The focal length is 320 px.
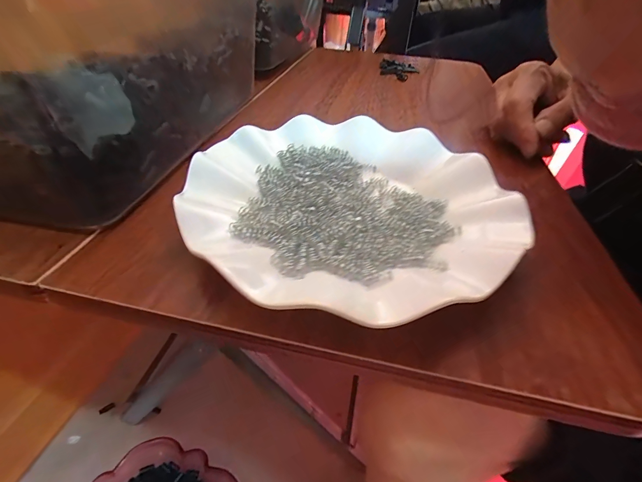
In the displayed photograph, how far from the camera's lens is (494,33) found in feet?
2.072

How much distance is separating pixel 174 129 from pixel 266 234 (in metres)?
0.117

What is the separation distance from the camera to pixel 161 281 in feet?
0.503

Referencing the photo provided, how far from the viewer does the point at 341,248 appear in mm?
163

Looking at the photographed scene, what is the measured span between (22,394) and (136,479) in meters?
0.215

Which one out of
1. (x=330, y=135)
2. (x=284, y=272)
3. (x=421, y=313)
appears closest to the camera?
(x=421, y=313)

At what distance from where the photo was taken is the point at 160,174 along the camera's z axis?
217 millimetres

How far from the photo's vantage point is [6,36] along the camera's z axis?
344mm

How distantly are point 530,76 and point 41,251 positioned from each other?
0.370 meters

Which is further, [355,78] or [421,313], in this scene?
[355,78]

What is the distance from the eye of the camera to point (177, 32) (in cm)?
46.4

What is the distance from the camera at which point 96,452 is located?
21.87 inches

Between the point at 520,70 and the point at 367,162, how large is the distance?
171 millimetres

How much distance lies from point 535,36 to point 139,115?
0.693 metres

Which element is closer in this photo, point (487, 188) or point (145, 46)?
point (487, 188)

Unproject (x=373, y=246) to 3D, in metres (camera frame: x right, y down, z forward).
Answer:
(0.028, 0.003, 0.167)

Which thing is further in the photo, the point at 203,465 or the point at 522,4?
the point at 522,4

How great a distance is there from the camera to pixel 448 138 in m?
0.312

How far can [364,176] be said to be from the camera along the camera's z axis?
22.7cm

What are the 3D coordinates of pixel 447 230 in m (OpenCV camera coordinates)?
(0.071, -0.006, 0.177)

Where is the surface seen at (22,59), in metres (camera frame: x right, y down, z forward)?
(-0.367, -0.222, 0.391)

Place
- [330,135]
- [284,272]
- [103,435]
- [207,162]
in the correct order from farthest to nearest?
[103,435]
[330,135]
[207,162]
[284,272]

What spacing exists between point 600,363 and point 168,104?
0.269 m
